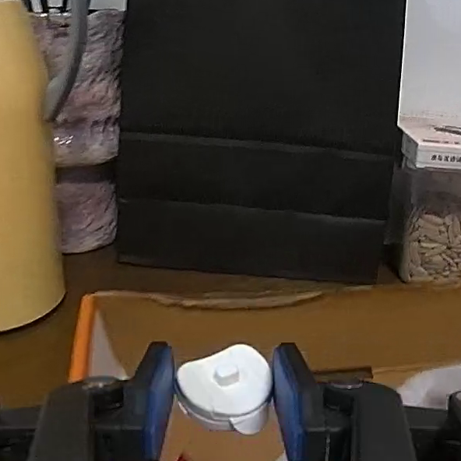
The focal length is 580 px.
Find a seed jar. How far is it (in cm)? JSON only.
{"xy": [451, 221], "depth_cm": 50.7}
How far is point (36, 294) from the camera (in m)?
0.434
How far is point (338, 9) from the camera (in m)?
0.467
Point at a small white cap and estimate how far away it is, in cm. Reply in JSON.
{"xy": [225, 385], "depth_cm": 13.5}
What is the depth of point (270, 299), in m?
0.360
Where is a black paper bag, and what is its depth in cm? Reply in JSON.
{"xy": [262, 103], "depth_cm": 50.4}
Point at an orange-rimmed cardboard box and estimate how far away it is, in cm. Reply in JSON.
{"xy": [86, 336], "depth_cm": 29.5}
